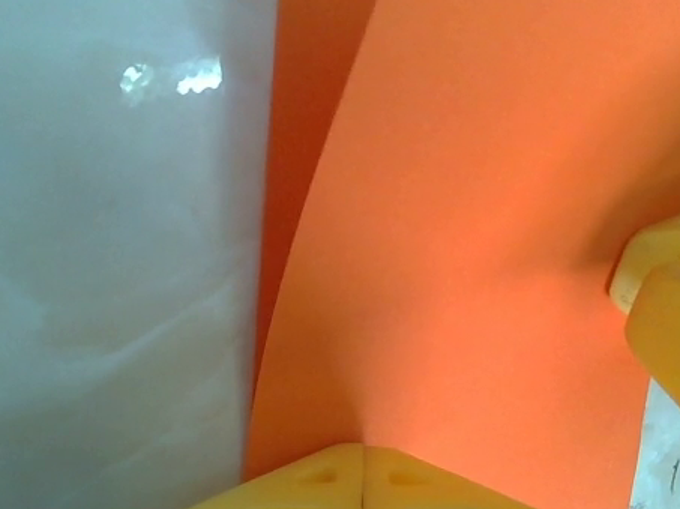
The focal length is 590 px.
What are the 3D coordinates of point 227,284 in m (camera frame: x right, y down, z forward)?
(-0.014, 0.004, 0.074)

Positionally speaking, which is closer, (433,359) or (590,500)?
(433,359)

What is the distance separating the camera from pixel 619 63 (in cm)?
9.6

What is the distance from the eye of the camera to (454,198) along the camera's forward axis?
87 mm

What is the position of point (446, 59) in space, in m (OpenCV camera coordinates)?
(0.015, -0.026, 0.080)

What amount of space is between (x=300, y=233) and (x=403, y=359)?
0.028 meters

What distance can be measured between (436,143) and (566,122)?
2.6cm

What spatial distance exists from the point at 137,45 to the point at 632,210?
0.090 metres

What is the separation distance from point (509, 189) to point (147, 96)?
2.18 inches

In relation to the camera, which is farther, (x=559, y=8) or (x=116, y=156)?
(x=559, y=8)

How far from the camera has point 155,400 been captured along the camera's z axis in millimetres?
74

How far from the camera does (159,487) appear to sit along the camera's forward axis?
77 millimetres

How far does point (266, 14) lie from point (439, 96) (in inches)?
1.04

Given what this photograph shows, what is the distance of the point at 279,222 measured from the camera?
7.5 centimetres

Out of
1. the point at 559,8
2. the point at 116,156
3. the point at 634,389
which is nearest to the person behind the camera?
the point at 116,156

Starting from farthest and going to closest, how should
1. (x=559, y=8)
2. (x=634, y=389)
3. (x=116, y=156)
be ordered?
(x=634, y=389), (x=559, y=8), (x=116, y=156)

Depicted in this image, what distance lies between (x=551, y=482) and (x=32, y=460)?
0.329 feet

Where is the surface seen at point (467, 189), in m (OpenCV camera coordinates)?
(0.019, -0.010, 0.088)

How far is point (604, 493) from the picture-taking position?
0.444 ft

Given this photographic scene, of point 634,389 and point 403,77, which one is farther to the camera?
point 634,389

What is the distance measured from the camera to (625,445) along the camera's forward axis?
0.437 ft

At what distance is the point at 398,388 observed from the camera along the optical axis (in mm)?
93

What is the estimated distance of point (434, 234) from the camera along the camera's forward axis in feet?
0.287
